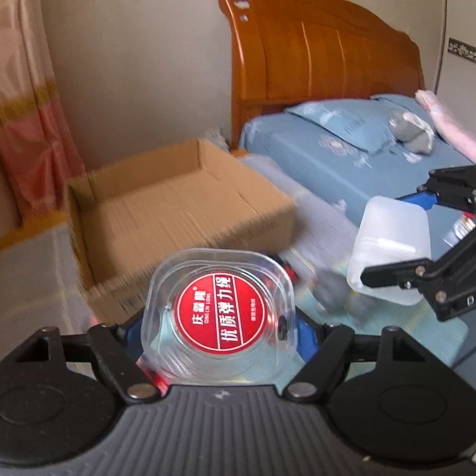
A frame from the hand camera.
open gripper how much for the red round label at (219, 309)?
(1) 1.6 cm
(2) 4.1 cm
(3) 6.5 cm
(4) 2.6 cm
2
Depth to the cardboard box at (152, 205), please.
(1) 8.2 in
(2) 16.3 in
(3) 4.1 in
2
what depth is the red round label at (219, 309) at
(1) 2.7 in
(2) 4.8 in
2
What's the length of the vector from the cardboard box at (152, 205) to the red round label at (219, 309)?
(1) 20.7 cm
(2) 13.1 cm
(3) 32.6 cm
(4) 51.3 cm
3
